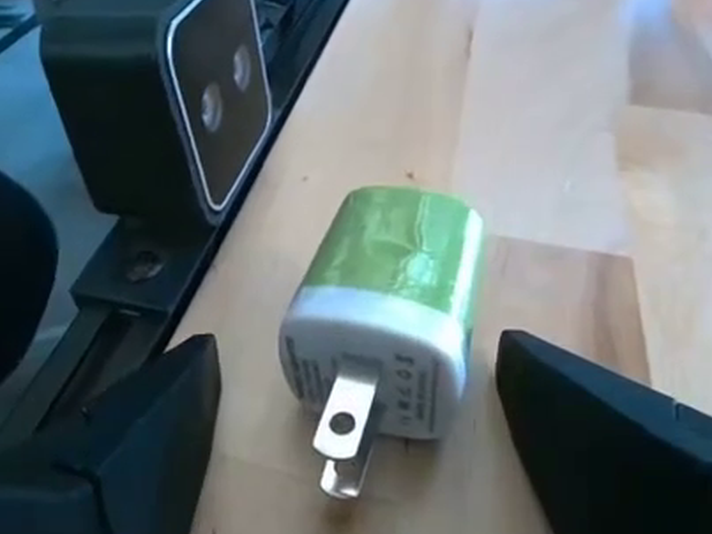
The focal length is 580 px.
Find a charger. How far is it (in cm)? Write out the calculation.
Position in the image: (377, 328)
Endpoints: (280, 330), (467, 355)
Span in the image = √((467 - 280)² + (355 - 330)²) = 189 px
True span ≈ 2.8 cm
Distance from the camera = focal length · true span / span in the image = 580 · 2.8 / 189 = 8.6 cm
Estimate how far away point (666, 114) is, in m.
0.176
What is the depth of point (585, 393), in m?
0.079
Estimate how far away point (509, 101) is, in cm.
18.2
